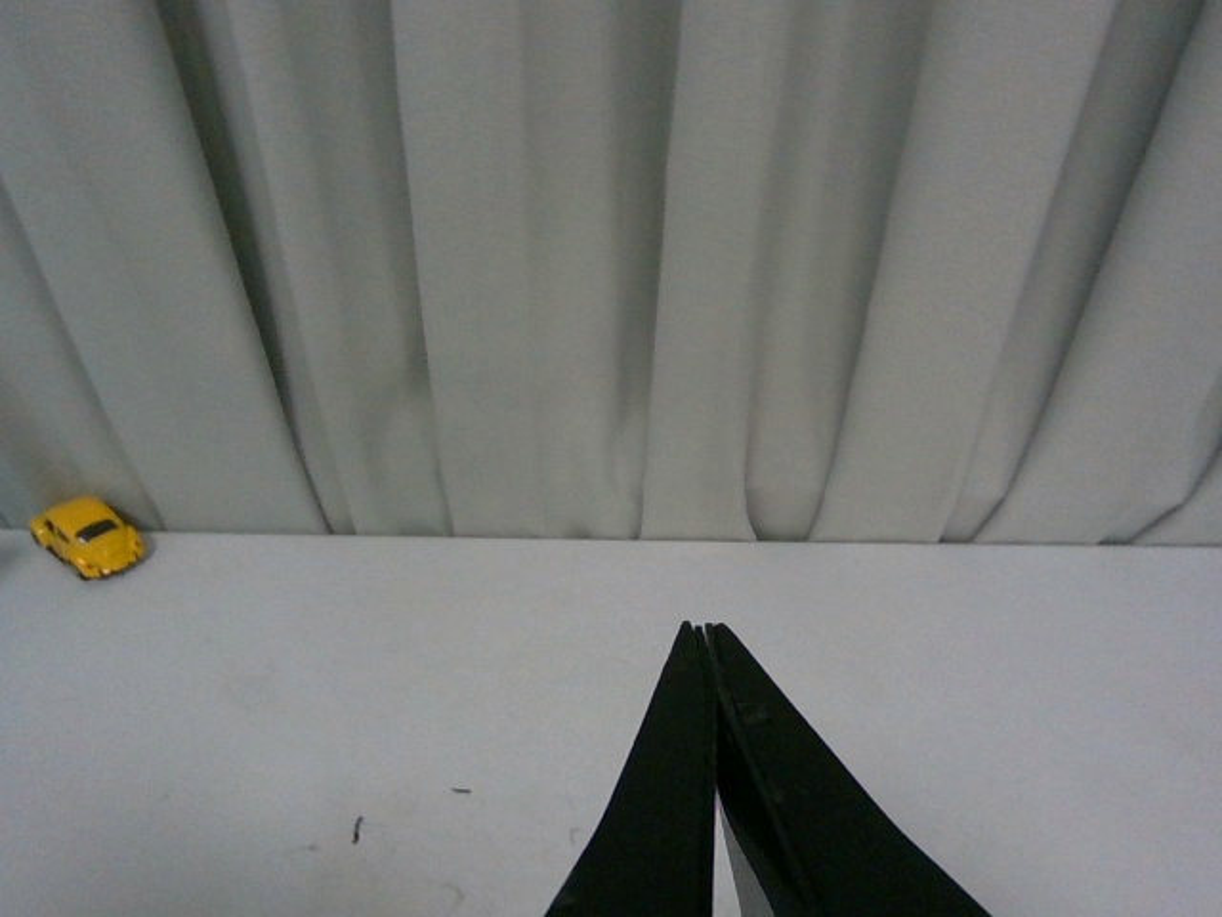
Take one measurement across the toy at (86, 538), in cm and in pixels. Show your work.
True size ≈ 4.7 cm
Opposite edges: (67, 564), (110, 509)
Size in the image = √((110 − 67)² + (564 − 509)²) = 70 px
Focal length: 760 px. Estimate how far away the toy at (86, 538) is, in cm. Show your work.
Depth = focal length × true size ÷ size in the image = 760 × 4.7 ÷ 70 = 51.0 cm
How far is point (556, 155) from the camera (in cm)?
40.2
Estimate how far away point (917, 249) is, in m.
0.411
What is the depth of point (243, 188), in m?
0.448
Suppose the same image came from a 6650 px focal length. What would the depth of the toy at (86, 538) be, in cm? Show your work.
Depth = focal length × true size ÷ size in the image = 6650 × 4.7 ÷ 70 = 446.5 cm
